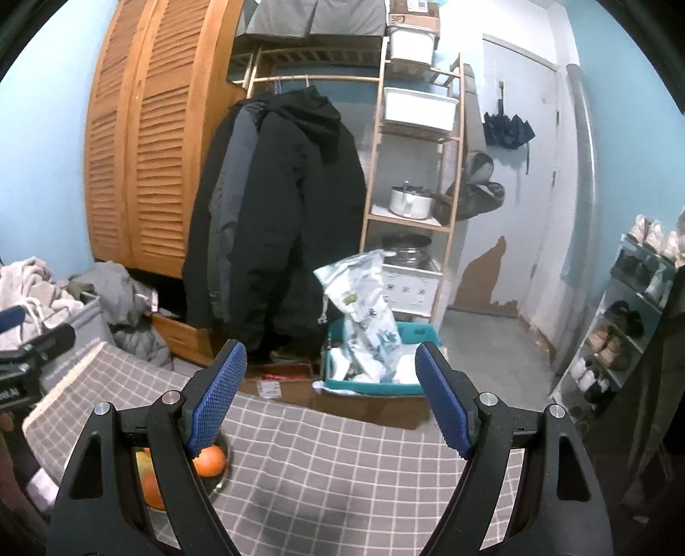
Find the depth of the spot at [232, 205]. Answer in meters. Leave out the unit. 0.637
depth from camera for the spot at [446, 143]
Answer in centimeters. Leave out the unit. 90.8
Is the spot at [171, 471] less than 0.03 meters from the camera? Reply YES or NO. NO
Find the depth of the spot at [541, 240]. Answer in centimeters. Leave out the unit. 142.0
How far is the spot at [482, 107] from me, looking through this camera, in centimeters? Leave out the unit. 118.4
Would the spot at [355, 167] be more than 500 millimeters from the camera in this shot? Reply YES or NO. YES
